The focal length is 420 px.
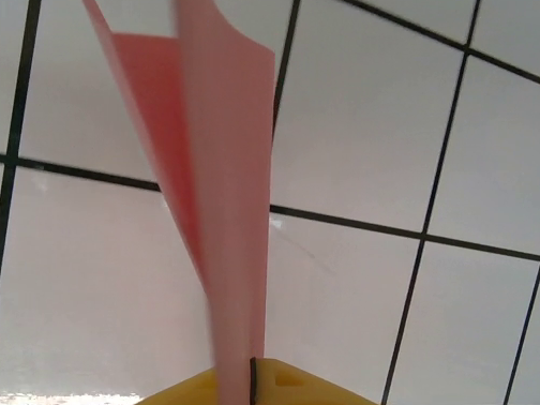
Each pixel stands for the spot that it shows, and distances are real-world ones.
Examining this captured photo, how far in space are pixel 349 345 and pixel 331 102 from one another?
124mm

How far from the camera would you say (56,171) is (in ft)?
0.517

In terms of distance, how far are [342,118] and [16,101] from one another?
138mm

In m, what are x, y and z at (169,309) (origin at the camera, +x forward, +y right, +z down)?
(0.181, -0.044, 0.047)

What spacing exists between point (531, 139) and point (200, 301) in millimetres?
214

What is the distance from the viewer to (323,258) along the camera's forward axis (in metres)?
0.210

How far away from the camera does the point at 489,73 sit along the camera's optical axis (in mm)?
240

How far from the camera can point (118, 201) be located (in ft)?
0.551

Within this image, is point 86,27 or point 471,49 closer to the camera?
point 86,27

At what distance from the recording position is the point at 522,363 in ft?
0.917

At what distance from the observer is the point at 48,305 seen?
0.160 metres

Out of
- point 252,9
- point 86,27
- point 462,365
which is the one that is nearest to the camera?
point 86,27

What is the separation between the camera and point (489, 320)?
0.262 meters

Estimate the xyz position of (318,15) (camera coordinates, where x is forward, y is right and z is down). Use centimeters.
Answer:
(19.6, 2.1, -8.3)

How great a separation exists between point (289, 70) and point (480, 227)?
0.479 feet

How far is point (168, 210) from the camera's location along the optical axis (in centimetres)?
17.6

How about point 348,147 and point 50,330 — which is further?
point 348,147

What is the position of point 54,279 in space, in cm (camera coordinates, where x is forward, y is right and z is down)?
(16.0, -8.6, 3.0)

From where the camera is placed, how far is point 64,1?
154 mm

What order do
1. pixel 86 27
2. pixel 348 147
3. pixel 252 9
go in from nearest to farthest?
pixel 86 27 → pixel 252 9 → pixel 348 147

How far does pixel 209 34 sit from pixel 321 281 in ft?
0.406

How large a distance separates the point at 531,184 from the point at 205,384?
0.840ft

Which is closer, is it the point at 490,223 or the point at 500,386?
the point at 490,223
